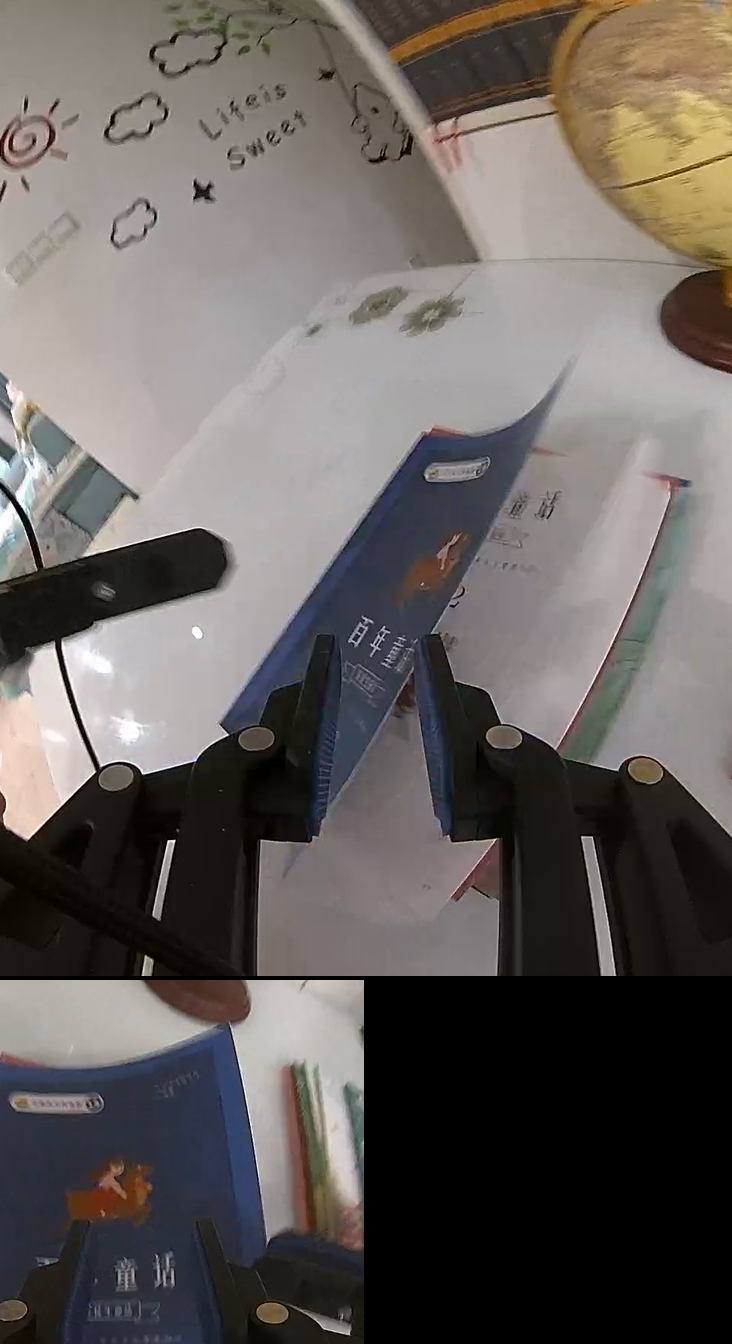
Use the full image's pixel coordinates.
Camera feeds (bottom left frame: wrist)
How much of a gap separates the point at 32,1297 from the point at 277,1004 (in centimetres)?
50.4

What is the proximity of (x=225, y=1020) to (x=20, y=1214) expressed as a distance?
12.06 inches

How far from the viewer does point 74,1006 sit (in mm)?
347

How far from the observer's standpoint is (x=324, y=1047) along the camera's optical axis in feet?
1.649

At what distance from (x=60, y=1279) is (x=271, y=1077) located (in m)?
0.365

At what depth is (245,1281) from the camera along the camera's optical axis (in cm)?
9.2

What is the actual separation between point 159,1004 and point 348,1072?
0.260m

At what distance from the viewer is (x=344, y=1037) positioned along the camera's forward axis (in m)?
0.548

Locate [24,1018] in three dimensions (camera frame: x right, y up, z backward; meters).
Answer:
(-0.129, 0.118, -0.316)

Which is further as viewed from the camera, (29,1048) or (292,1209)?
(292,1209)

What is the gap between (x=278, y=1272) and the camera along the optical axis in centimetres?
14.4

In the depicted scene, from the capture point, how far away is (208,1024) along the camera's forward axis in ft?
1.370

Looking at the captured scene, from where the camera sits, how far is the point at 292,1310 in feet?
0.265

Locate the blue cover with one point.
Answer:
(106, 1215)

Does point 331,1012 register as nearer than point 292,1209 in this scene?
No

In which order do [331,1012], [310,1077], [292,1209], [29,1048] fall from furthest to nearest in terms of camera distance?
[331,1012] > [310,1077] > [292,1209] > [29,1048]

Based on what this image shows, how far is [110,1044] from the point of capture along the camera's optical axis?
34.2 cm

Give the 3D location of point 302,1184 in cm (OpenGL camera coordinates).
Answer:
(10.4, -2.0, -35.4)
